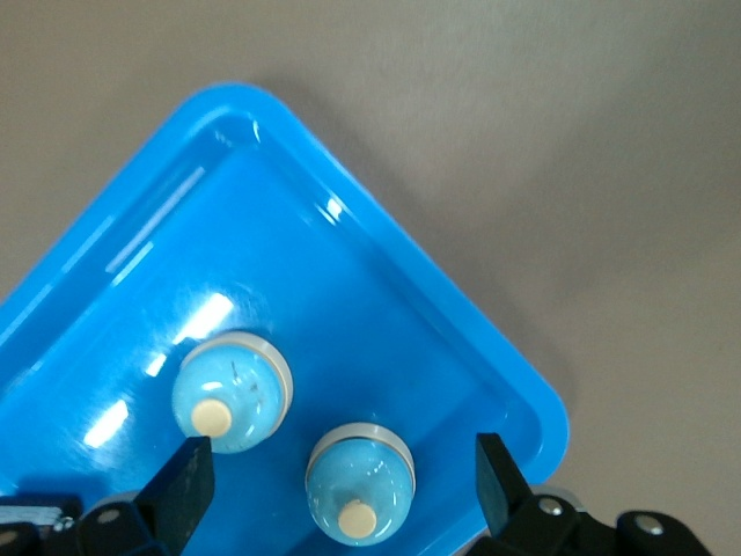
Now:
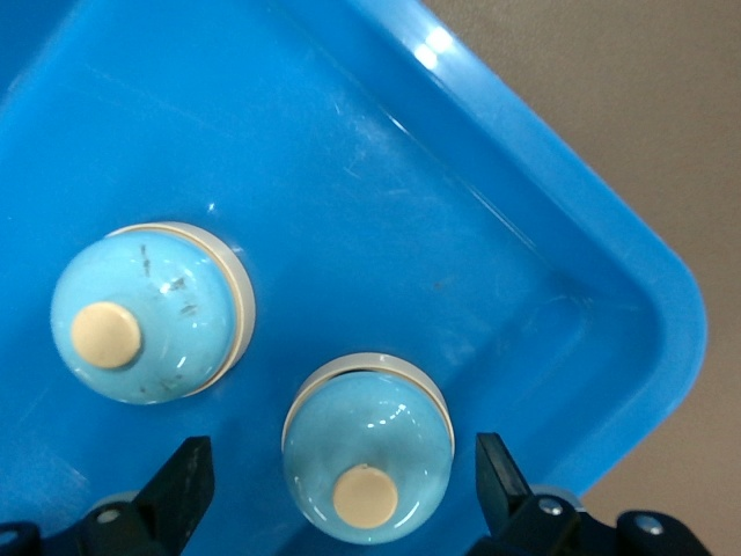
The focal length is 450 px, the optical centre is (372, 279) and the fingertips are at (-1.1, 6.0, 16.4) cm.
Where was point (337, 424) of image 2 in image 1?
[343, 472]
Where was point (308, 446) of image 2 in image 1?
[324, 484]
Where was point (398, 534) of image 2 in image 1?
[377, 541]
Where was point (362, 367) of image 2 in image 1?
[361, 436]
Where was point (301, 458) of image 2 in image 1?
[319, 491]
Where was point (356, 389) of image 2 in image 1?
[355, 451]
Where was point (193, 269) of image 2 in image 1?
[262, 376]
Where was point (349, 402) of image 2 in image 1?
[350, 459]
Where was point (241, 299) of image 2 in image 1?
[286, 389]
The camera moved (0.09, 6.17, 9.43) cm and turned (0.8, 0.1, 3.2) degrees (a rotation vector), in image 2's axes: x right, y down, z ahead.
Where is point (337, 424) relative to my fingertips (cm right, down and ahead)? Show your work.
In image 1: (343, 472)
Lens distortion: small
With the camera's turn undone = (343, 472) rotated by (-0.8, -0.1, -3.2) degrees = (353, 481)
Shift in y = 481 - 424 = 57 px
Pixels from centre = 481 - 279 = 202 px
Depth = (focal length * move down - pixels from centre * move ahead) / shift = (450 * 6.17 - 202 * 9.43) / 57 = (2776.5 - 1904.86) / 57 = 871.64 / 57 = 15.3 cm
Right of the camera = (x - centre x) * depth / focal length = (337 - 372) * 15.3 / 450 = -1.2 cm
Down from the camera = (y - centre y) * depth / focal length = (424 - 279) * 15.3 / 450 = 4.9 cm
Offset = (right, down, depth) - fingertips = (-1.2, 4.9, 15.3) - (-1.1, 6.0, 16.4) = (-0.1, -1.1, -1.1) cm
Between the fingers? maybe
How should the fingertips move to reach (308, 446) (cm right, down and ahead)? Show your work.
In image 1: (324, 484)
Lens distortion: small
With the camera's turn undone = (324, 484) rotated by (-0.8, -0.1, -3.2) degrees = (335, 494)
Shift in y = 494 - 446 = 48 px
Pixels from centre = 494 - 279 = 215 px
Depth = (focal length * move down - pixels from centre * move ahead) / shift = (450 * 6.17 - 215 * 9.43) / 48 = (2776.5 - 2027.45) / 48 = 749.05 / 48 = 15.6 cm
Right of the camera = (x - centre x) * depth / focal length = (308 - 372) * 15.6 / 450 = -2.2 cm
Down from the camera = (y - centre y) * depth / focal length = (446 - 279) * 15.6 / 450 = 5.8 cm
Offset = (right, down, depth) - fingertips = (-2.2, 5.8, 15.6) - (-1.1, 6.0, 16.4) = (-1.1, -0.2, -0.8) cm
Between the fingers? yes
